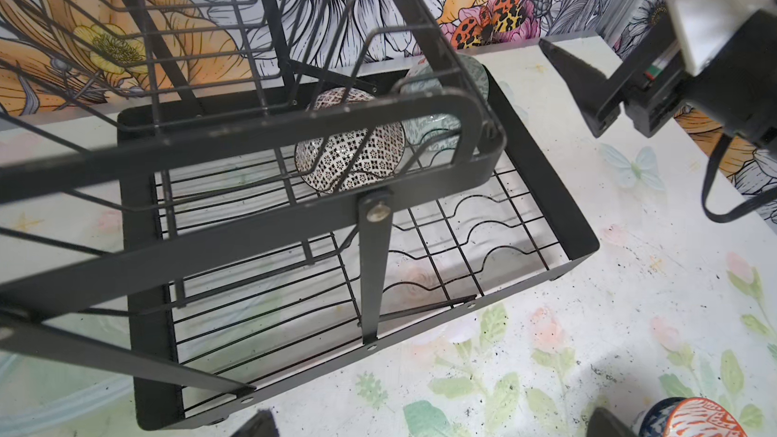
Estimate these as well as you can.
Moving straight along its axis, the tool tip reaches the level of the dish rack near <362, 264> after 58 mm.
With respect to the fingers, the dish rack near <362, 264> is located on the left.
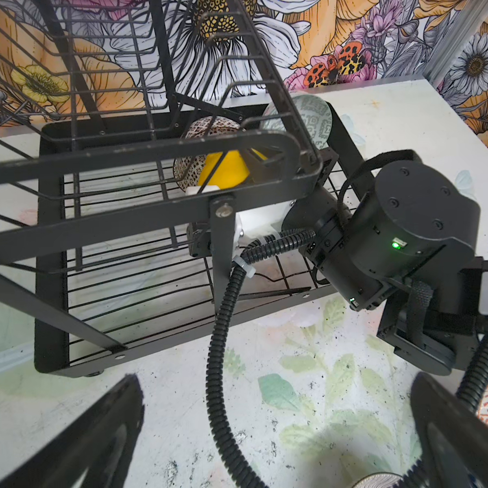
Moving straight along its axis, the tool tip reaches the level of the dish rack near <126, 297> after 201 mm.
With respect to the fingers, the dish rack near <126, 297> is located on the left.
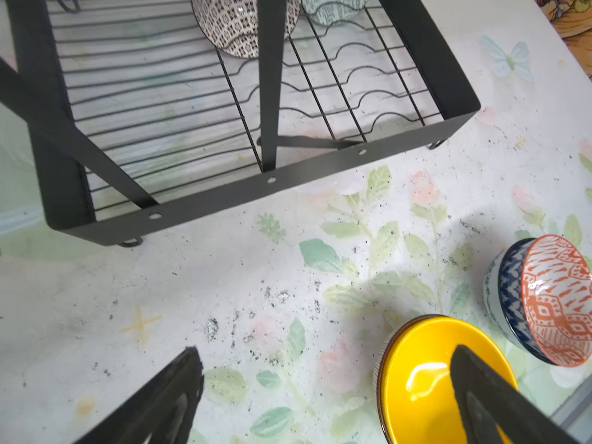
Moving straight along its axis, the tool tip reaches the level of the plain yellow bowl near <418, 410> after 66 mm.
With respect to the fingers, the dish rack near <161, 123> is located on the left.
